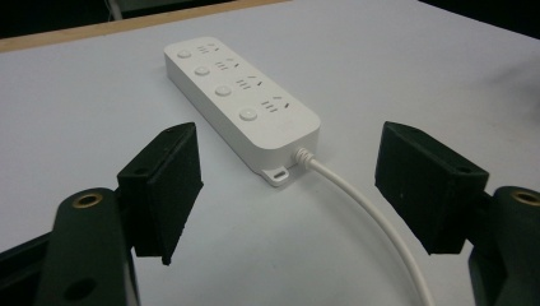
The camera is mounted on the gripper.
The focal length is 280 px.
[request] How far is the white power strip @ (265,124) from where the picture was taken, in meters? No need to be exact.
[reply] 0.23 meters
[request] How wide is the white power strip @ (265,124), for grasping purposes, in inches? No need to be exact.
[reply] 3 inches
